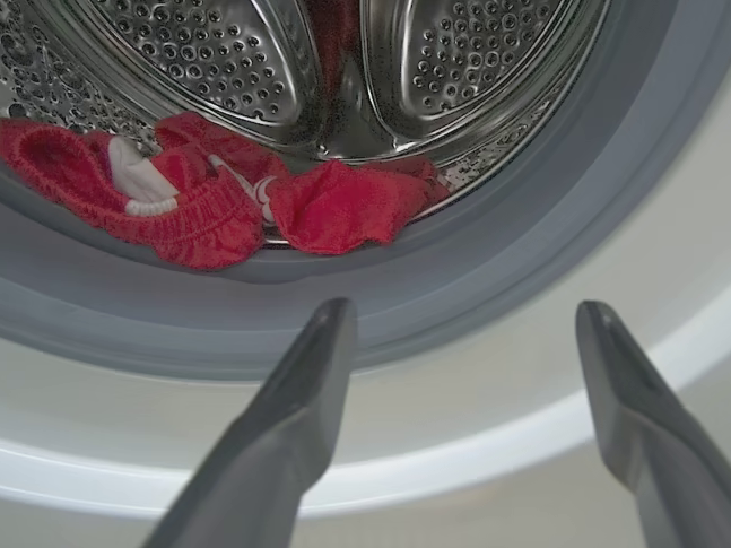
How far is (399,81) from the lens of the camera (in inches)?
18.40

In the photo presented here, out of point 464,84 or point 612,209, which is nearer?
point 612,209

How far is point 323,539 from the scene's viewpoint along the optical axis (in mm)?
295

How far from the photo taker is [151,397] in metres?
0.262

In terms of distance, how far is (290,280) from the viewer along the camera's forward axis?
0.837 feet

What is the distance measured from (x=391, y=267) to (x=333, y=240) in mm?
38

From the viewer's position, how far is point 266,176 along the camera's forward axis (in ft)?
1.000

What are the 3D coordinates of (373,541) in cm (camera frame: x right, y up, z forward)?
(0.5, -14.2, 29.7)

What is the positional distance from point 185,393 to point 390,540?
0.434ft

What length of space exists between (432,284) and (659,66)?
0.366ft

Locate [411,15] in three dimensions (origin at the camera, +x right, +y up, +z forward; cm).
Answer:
(3.8, 20.8, 43.8)

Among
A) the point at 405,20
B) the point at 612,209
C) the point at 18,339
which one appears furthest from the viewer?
the point at 405,20

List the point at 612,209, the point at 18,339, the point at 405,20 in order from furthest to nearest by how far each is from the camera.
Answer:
the point at 405,20, the point at 18,339, the point at 612,209

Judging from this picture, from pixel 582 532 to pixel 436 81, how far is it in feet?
1.162

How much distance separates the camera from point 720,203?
0.575 ft

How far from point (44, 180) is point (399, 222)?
5.94 inches

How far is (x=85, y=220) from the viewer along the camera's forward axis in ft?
0.877

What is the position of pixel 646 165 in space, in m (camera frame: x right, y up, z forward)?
(0.093, 0.036, 0.169)

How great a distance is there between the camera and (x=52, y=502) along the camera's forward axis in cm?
26.9

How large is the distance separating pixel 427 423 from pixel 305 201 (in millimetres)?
122

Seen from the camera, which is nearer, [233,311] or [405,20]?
[233,311]

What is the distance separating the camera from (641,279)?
7.84 inches

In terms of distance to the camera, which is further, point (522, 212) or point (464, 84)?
point (464, 84)
